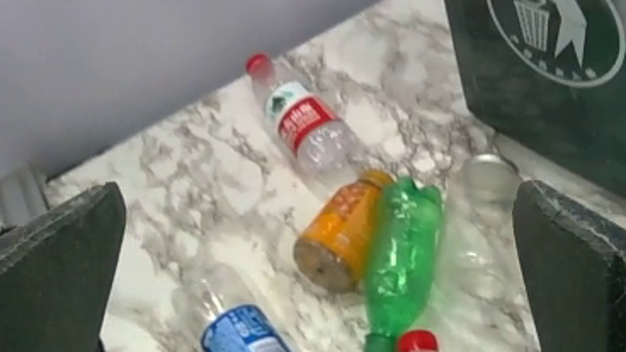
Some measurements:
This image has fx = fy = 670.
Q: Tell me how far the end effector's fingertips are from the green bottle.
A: 41.9 centimeters
